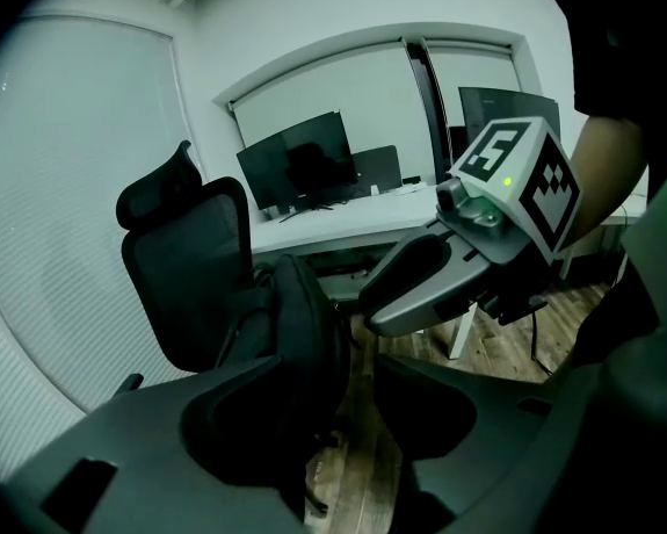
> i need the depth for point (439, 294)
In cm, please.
10.7 cm
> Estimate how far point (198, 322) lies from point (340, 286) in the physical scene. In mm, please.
1274 mm
